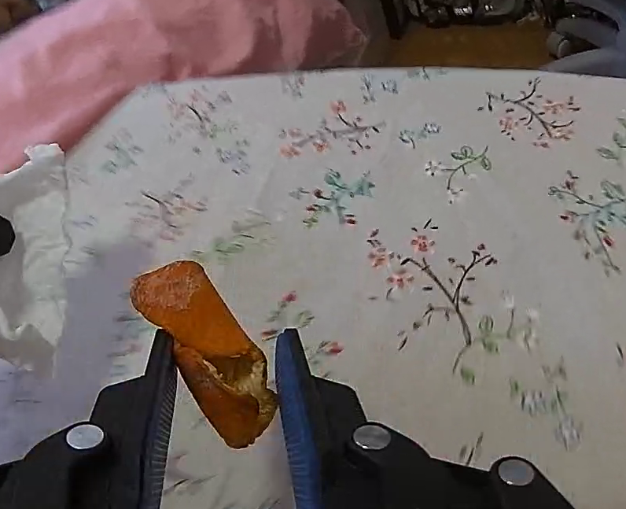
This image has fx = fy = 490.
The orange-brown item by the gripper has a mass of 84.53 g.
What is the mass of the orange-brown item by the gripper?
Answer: 84.53 g
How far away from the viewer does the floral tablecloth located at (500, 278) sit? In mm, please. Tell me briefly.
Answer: 177 mm or so.
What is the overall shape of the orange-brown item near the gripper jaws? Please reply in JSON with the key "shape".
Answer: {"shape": "elongated"}
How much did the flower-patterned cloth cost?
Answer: Can't tell from the photo
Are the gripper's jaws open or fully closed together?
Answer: The gripper's jaws are open, with a gap between them.
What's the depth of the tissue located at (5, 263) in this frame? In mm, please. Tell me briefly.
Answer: 160 mm, roughly.
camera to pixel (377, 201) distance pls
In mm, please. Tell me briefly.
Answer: Somewhere near 219 mm.
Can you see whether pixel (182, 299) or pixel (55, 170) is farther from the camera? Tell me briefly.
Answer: pixel (55, 170)
